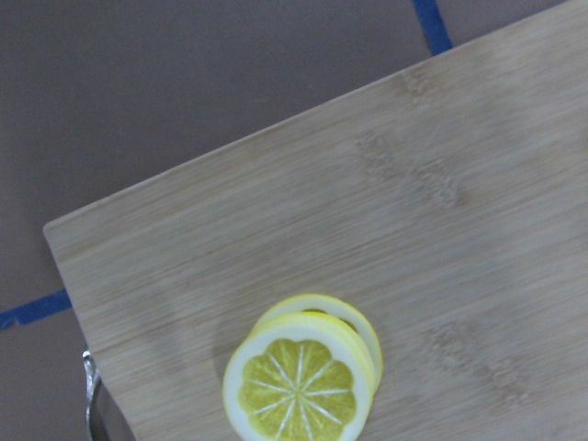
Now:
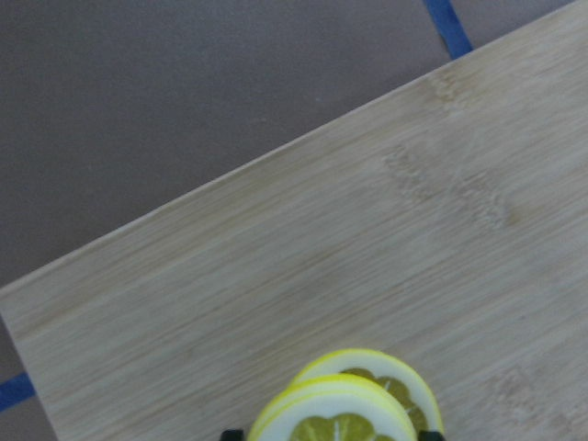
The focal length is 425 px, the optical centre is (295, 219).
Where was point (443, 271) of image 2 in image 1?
[397, 239]
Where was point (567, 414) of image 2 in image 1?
[491, 367]
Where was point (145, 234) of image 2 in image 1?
[159, 189]
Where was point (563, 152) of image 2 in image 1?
[515, 146]
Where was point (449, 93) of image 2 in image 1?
[419, 88]
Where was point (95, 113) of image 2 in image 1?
[126, 87]
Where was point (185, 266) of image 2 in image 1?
[188, 217]
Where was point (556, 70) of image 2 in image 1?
[518, 72]
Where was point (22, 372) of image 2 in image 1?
[62, 288]
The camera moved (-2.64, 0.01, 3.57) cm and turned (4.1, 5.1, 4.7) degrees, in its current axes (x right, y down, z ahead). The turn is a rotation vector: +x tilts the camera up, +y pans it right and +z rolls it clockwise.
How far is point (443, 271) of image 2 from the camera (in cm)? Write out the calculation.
Same point in image 1: (397, 239)
Lens distortion: small
With the camera's turn undone = (397, 239) rotated by (-4.1, -5.1, -4.7) degrees = (361, 262)
Shift in x = 361 − 443 = -82 px
Pixels from centre = 361 − 295 = 66 px
Depth = (focal length × move right − pixels from centre × move ahead) / shift = (425 × (-2.64) − 66 × 3.57) / (-82) = (-1122 − 235.62) / (-82) = -1357.62 / (-82) = 16.6 cm
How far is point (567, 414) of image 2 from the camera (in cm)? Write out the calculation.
Same point in image 1: (491, 367)
Lens distortion: small
With the camera's turn undone = (491, 367) rotated by (-4.1, -5.1, -4.7) degrees = (464, 381)
Shift in x = 464 − 567 = -103 px
Pixels from centre = 464 − 295 = 169 px
Depth = (focal length × move right − pixels from centre × move ahead) / shift = (425 × (-2.64) − 169 × 3.57) / (-103) = (-1122 − 603.33) / (-103) = -1725.33 / (-103) = 16.8 cm
